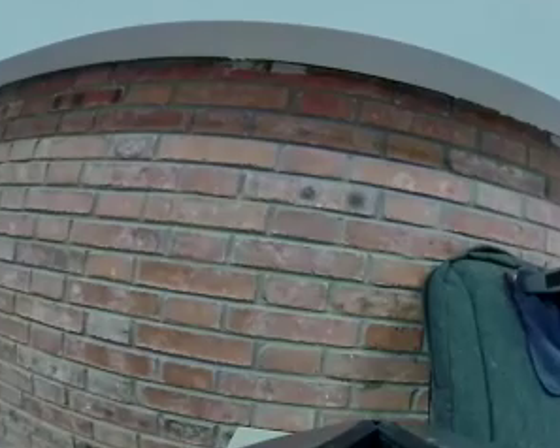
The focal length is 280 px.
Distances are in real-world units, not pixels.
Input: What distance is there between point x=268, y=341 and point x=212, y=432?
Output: Approx. 21.7 cm.
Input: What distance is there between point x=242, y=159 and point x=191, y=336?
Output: Approx. 32.7 cm.
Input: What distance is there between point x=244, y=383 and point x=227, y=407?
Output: Approx. 6.2 cm.
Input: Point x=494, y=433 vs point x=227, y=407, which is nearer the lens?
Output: Point x=494, y=433.
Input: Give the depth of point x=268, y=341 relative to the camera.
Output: Approx. 47.1 cm.
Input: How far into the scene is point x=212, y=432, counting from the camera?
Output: Approx. 45.8 cm.
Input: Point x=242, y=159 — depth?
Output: Approx. 53.4 cm.
